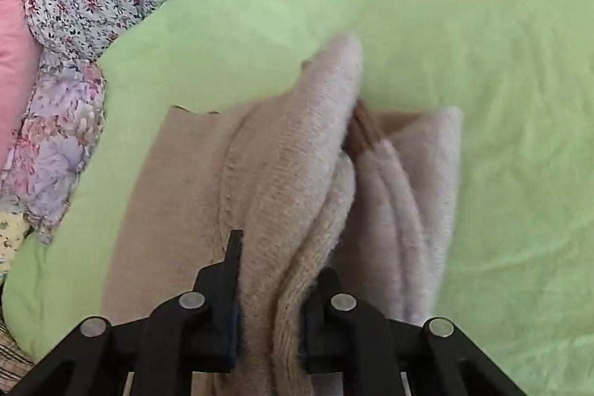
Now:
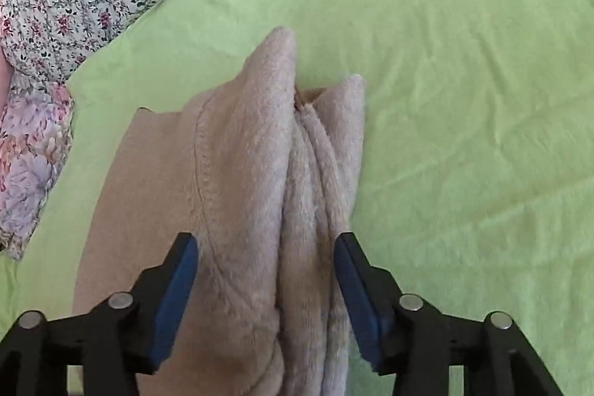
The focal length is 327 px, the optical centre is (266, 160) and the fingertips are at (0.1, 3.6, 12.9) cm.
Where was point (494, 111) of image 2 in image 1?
out of view
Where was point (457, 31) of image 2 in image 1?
[576, 64]
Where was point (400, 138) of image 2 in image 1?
[503, 207]
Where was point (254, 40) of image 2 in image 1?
[309, 30]
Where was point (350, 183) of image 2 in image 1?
[439, 265]
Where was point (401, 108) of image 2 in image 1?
[507, 163]
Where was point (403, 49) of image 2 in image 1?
[507, 75]
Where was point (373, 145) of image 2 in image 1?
[467, 210]
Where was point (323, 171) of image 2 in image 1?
[407, 250]
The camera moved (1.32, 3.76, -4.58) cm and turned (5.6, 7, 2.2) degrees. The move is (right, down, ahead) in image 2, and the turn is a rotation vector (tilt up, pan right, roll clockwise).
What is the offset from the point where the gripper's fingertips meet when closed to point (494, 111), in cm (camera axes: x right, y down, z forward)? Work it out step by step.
Same point in image 1: out of view, so can't triangulate
Estimated depth ≈ 12.6 cm
Right of the camera ≈ 10.8 cm
Down from the camera ≈ -2.3 cm
Offset = (right, down, depth) − fingertips = (10.8, -2.3, 12.6) − (0.1, 3.6, 12.9) = (10.7, -5.9, -0.3) cm
Between the fingers? no
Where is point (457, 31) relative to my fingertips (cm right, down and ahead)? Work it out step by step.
Same point in image 1: (576, 64)
Lens distortion: too large to triangulate
Estimated depth ≈ 15.8 cm
Right of the camera ≈ 11.3 cm
Down from the camera ≈ -7.6 cm
Offset = (right, down, depth) − fingertips = (11.3, -7.6, 15.8) − (0.1, 3.6, 12.9) = (11.2, -11.2, 2.9) cm
Between the fingers? no
